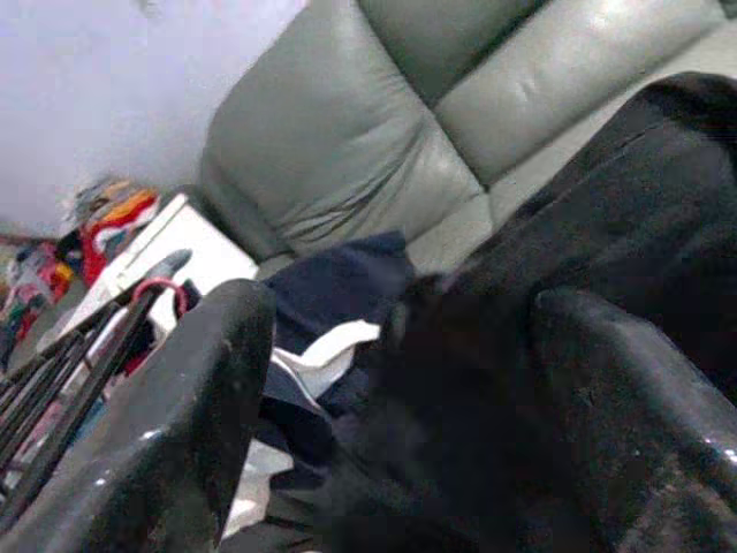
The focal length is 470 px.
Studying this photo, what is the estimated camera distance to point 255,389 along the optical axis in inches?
3.08

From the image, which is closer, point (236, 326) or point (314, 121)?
point (236, 326)

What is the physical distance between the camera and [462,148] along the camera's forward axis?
3.258 ft

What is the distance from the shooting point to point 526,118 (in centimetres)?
91.6

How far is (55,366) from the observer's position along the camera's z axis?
0.622m

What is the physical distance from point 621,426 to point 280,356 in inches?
20.08

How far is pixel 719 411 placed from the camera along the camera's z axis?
0.060 m

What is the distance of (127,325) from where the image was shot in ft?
1.633

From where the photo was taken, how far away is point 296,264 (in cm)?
62.2

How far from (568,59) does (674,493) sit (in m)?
0.984

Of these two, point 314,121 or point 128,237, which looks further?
point 128,237

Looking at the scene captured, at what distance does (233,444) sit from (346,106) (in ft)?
3.211

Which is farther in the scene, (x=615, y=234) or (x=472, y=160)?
(x=472, y=160)

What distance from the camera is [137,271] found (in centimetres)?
95.5

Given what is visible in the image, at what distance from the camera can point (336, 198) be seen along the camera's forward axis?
102.6cm

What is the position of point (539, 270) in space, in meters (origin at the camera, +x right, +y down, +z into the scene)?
(0.039, -0.001, 0.110)

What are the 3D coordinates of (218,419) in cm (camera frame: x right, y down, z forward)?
(-2.2, 2.1, 6.5)

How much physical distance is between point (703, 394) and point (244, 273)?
1.114m

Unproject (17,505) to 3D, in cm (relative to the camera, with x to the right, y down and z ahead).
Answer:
(-25.7, 16.7, 33.3)

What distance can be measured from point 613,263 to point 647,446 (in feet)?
0.176

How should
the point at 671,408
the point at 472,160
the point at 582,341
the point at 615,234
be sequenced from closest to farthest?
the point at 671,408 → the point at 582,341 → the point at 615,234 → the point at 472,160

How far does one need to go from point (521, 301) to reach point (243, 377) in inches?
2.53

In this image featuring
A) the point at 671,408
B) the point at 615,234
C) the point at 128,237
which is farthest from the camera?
the point at 128,237
